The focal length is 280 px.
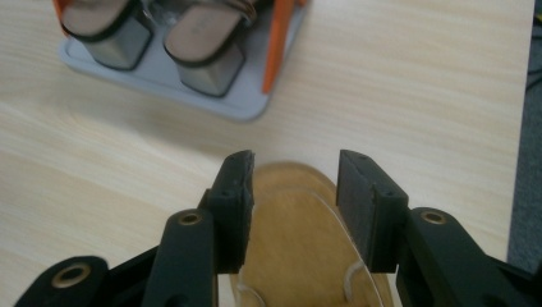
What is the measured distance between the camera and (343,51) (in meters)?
0.284

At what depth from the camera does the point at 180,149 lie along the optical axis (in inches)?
10.52

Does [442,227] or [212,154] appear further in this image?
[212,154]

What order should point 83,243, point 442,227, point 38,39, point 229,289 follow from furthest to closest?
point 38,39, point 83,243, point 229,289, point 442,227

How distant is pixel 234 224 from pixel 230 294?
0.591 ft

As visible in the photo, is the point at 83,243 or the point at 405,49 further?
the point at 405,49

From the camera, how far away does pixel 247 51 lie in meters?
0.281

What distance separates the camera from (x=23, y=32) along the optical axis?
0.324 meters

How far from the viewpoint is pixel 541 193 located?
853mm

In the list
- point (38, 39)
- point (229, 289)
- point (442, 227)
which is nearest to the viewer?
point (442, 227)

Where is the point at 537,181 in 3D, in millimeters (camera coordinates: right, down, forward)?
(834, 86, 863)

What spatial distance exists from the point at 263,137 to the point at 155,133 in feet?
0.354

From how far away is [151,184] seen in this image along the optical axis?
0.259 meters

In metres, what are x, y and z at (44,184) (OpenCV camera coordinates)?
(-0.219, 0.030, 0.267)

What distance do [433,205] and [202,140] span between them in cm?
21.5

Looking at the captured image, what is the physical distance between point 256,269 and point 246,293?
0.015 metres

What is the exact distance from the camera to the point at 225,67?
0.815ft

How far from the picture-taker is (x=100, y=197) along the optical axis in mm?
259

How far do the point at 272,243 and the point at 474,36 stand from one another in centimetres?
28.9

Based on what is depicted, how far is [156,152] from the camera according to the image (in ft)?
0.879

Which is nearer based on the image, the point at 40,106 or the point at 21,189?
the point at 21,189

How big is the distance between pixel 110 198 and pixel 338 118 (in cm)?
22.7

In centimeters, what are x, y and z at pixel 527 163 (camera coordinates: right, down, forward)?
(81.9, 3.1, 88.0)
